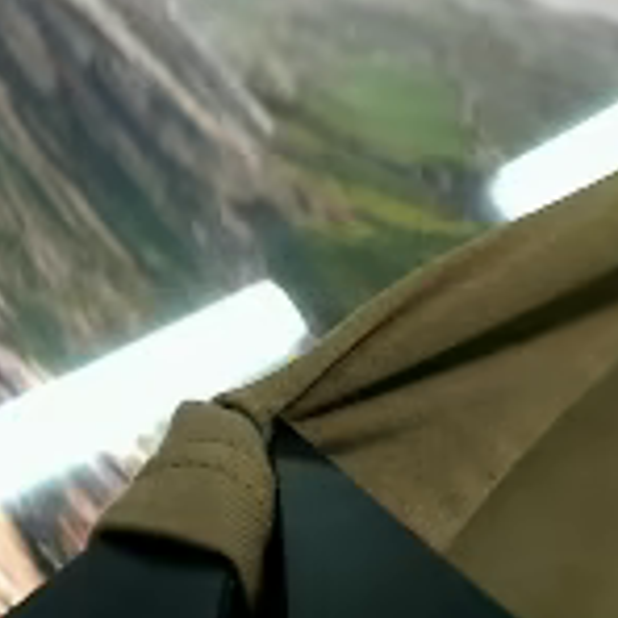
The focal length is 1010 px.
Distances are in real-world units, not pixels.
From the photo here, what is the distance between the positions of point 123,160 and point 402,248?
0.207 m

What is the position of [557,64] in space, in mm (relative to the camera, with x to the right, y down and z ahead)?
(208, -206, 853)

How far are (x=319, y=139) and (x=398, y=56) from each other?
0.116 m

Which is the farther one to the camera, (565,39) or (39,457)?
(565,39)

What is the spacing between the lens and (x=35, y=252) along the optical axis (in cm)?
61.1

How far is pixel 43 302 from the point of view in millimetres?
600

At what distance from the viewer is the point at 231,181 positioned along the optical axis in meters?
0.685

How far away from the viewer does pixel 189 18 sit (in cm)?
72.9

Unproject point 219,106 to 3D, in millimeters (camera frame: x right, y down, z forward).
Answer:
(-64, -144, 708)

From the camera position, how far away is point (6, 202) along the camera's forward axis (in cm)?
61.7

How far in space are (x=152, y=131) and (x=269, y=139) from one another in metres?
0.085

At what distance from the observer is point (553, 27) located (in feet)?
2.853

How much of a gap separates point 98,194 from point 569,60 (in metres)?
0.440

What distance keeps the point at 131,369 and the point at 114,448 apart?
5.0cm

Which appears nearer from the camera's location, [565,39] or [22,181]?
[22,181]

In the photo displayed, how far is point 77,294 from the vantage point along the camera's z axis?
24.02 inches

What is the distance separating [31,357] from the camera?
585mm

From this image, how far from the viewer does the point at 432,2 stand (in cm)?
83.0

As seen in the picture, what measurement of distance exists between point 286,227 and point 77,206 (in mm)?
143

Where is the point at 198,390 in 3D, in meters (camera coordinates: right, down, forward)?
(-0.068, 0.050, 0.615)

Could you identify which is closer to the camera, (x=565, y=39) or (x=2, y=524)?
(x=2, y=524)
